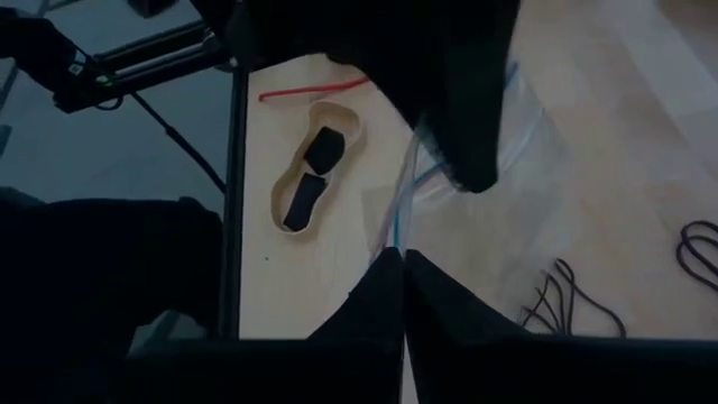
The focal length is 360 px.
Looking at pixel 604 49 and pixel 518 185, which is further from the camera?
pixel 604 49

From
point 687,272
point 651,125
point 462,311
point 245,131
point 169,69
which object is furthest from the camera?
point 169,69

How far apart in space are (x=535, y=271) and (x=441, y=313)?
9.08 inches

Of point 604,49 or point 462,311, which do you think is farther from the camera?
point 604,49

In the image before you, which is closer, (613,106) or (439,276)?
(439,276)

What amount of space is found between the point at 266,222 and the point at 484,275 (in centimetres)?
19.8

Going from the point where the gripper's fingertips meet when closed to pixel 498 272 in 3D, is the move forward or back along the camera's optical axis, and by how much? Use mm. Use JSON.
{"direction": "forward", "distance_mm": 163}

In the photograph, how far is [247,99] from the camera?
1.395 feet

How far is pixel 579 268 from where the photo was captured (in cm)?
25.8

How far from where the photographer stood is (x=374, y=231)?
31.2cm

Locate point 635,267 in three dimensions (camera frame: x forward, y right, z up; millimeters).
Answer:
(250, 189, -44)

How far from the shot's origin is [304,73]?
1.369 ft

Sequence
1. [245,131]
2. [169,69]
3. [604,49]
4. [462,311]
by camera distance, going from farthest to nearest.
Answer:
[169,69], [245,131], [604,49], [462,311]

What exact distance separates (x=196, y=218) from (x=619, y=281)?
0.368 meters

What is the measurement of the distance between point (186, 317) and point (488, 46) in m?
0.326

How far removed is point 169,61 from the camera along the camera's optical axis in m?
0.473

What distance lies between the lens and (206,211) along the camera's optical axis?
37.1 cm

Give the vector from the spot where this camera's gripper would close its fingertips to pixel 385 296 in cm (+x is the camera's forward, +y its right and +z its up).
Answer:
(-3.6, -0.6, 0.0)

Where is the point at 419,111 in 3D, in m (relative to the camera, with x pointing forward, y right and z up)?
(0.125, 0.019, 0.032)

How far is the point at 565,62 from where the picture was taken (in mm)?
336

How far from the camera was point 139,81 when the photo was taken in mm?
479

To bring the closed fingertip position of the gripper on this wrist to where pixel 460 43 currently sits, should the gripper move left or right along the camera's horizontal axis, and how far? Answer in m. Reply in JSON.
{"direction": "right", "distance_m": 0.018}

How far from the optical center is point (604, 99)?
0.310 metres

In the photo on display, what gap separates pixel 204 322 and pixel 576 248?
1.006ft

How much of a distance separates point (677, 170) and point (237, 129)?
403mm

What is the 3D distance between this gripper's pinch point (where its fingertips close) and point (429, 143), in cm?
4.8

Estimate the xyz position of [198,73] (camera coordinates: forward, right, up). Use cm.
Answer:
(47.1, -21.4, 17.0)
